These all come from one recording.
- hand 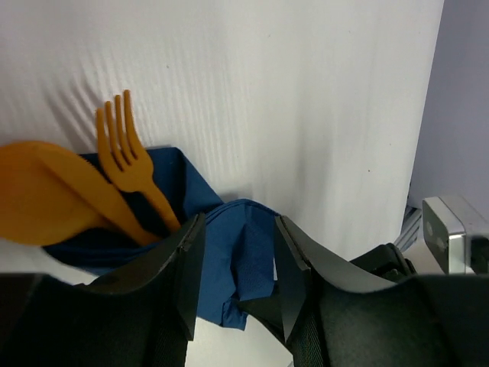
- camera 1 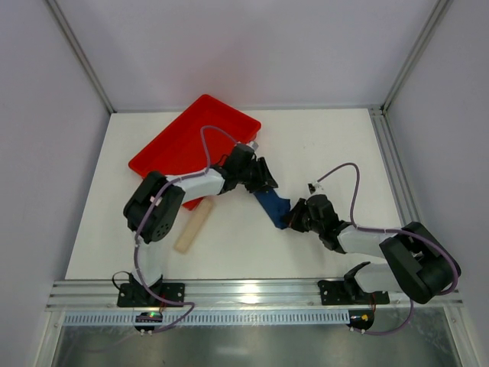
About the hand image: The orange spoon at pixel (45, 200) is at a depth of 4.4 inches.
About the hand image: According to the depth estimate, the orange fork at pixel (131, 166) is 5.5 inches from the camera.
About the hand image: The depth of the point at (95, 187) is 4.8 inches.
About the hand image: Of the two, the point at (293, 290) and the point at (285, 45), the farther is the point at (285, 45).
